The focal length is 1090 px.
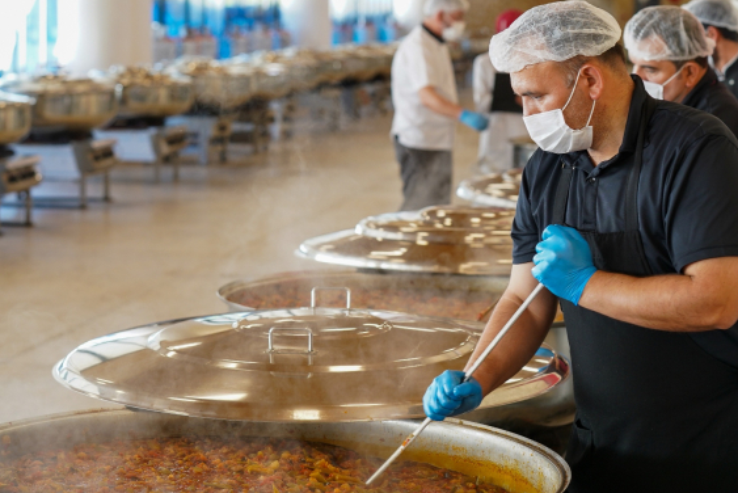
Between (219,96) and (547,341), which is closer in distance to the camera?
(547,341)

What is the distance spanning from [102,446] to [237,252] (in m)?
4.67

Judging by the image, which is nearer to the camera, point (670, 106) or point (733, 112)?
point (670, 106)

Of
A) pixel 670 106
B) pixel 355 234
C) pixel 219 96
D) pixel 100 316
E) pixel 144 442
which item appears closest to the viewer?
pixel 670 106

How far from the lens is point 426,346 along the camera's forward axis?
2151 millimetres

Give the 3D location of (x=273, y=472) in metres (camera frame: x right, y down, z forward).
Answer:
(-0.18, 0.42, 2.02)

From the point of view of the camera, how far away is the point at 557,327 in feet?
8.60

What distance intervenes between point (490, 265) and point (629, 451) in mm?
1165

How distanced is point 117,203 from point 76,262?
2158 mm

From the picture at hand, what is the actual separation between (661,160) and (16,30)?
9746 millimetres

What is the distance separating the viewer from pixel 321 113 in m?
15.2

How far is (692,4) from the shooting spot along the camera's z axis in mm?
4450

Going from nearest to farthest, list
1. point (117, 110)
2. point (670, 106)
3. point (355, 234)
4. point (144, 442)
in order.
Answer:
point (670, 106), point (144, 442), point (355, 234), point (117, 110)

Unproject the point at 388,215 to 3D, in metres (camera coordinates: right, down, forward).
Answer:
(0.07, -0.11, 3.83)

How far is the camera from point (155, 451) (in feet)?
6.99

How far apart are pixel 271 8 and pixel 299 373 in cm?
1659

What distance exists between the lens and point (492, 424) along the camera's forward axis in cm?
214

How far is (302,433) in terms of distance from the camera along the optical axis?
2182 mm

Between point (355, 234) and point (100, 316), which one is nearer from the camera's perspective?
point (355, 234)

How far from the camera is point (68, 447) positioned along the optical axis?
2102 mm

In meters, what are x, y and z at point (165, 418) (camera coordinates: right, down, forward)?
(-0.41, 0.35, 2.20)

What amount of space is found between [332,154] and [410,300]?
8979mm

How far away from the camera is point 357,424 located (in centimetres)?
214
